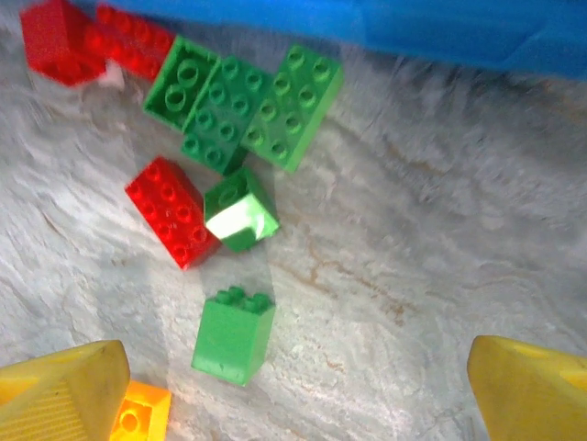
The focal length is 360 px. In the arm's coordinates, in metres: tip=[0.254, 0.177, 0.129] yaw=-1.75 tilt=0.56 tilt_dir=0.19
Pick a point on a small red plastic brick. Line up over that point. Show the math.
Small red plastic brick: at (161, 192)
Where the gripper would land: (343, 296)
Offset right in the image ≈ -0.100 m
Offset up in the image ≈ 0.062 m
Image right, in the arm's axes = (cos(yaw), sin(yaw)) = (cos(-1.75), sin(-1.75)) = (-0.178, -0.984)
Image up, in the arm's axes = (-sin(yaw), cos(yaw)) = (0.984, -0.178)
Move = offset right × image right + offset up × image up = -0.100 × (-0.178, -0.984) + 0.062 × (0.984, -0.178) = (0.079, 0.087) m
New position = tip + move = (0.254, 0.177) + (0.079, 0.087) = (0.333, 0.264) m
Length of the move = √(0.079² + 0.087²) = 0.118 m
Lined up before moving (within 0.02 m)? 0.118 ≥ 0.02, so no
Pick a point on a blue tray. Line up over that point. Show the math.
Blue tray: at (526, 36)
Where the gripper would land: (343, 296)
Offset right in the image ≈ 0.083 m
Offset up in the image ≈ 0.112 m
Image right, in the arm's axes = (cos(yaw), sin(yaw)) = (cos(-1.75), sin(-1.75)) = (-0.178, -0.984)
Image up, in the arm's axes = (-sin(yaw), cos(yaw)) = (0.984, -0.178)
Move = offset right × image right + offset up × image up = 0.083 × (-0.178, -0.984) + 0.112 × (0.984, -0.178) = (0.095, -0.102) m
New position = tip + move = (0.254, 0.177) + (0.095, -0.102) = (0.349, 0.075) m
Length of the move = √(0.095² + (-0.102)²) = 0.139 m
Lined up before moving (within 0.02 m)? 0.139 ≥ 0.02, so no
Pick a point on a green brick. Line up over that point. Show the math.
Green brick: at (306, 84)
Where the gripper would land: (343, 296)
Offset right in the image ≈ -0.014 m
Offset up in the image ≈ 0.116 m
Image right, in the arm's axes = (cos(yaw), sin(yaw)) = (cos(-1.75), sin(-1.75)) = (-0.178, -0.984)
Image up, in the arm's axes = (-sin(yaw), cos(yaw)) = (0.984, -0.178)
Move = offset right × image right + offset up × image up = -0.014 × (-0.178, -0.984) + 0.116 × (0.984, -0.178) = (0.117, -0.007) m
New position = tip + move = (0.254, 0.177) + (0.117, -0.007) = (0.371, 0.170) m
Length of the move = √(0.117² + (-0.007)²) = 0.117 m
Lined up before moving (within 0.02 m)? 0.117 ≥ 0.02, so no
